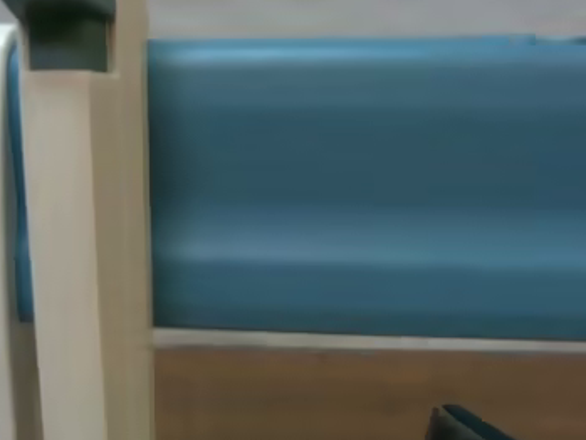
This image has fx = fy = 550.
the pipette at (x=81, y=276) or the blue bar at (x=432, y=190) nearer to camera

the pipette

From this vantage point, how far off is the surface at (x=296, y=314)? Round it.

14 centimeters

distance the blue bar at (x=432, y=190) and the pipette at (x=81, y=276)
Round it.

8 centimeters

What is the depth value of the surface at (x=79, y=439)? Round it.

12 centimeters

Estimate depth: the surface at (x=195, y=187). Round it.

14 centimeters

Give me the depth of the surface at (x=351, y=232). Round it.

14 centimeters

